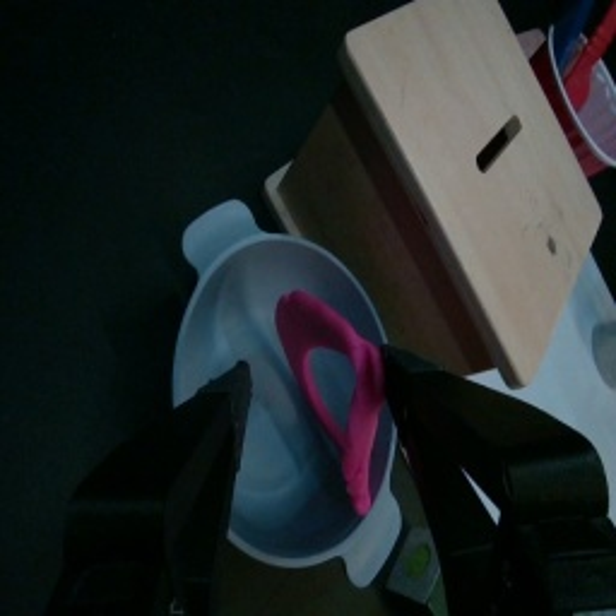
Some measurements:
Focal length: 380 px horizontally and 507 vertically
Input: So which is further, the spot at pixel <463, 477> or the bowl at <241, 338>? Answer in a sentence.
Output: The bowl at <241, 338> is farther.
Input: Please identify which of the spot at pixel <147, 506> and the spot at pixel <383, 95> is nearest the camera. Answer in a sentence.
Output: The closer one is the spot at pixel <147, 506>.
Input: Along the viewing direction, how far away is the spot at pixel <590, 160>? Report lengths in centimeters. Answer in a sentence.
Output: The spot at pixel <590, 160> sits about 26.0 cm away.
Input: What's the camera depth reading for the spot at pixel <304, 588>? Report lengths in centimeters. Tell me briefly.
Output: Estimated at 20.2 cm.
Input: Estimate the distance from the camera to the spot at pixel <147, 147>. Report lengths in centimeters. Tell me briefly.
Output: About 21.4 cm from the camera.
Input: What's the camera's distance to the spot at pixel <403, 588>? Report lengths in centimeters. Answer in a sentence.
Output: The camera is 21.0 cm from the spot at pixel <403, 588>.
